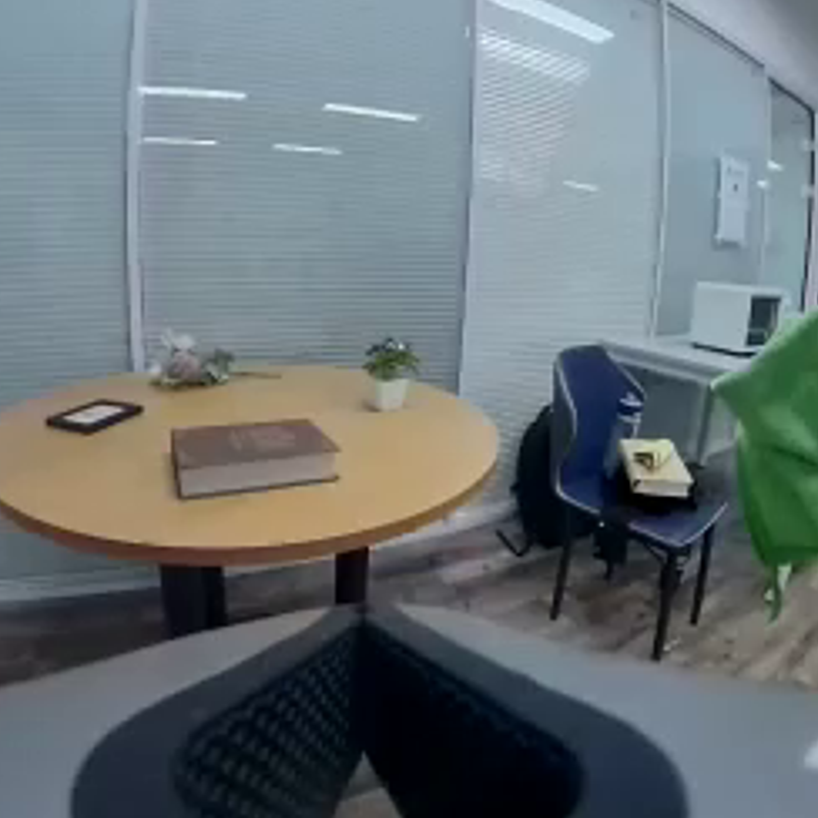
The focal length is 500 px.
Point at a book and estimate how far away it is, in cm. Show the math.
Pixel: (256, 457)
Endpoints: (172, 464), (336, 453)
Size in pixels = √((336 - 172)² + (464 - 453)²) = 164 px
Physical size ≈ 21.8 cm
Depth = focal length × physical size / size in pixels = 500 × 21.8 / 164 = 66.5 cm
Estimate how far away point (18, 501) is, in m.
0.567
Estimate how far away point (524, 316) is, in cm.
189.7
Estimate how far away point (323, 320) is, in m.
1.573
